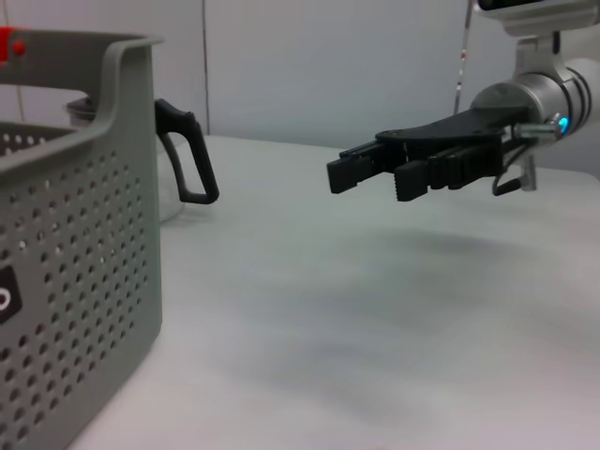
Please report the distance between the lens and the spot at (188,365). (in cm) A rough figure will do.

36 cm

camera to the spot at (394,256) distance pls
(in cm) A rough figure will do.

52 cm

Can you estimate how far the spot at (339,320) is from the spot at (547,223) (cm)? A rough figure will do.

31 cm

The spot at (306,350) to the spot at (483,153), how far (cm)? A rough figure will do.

17 cm

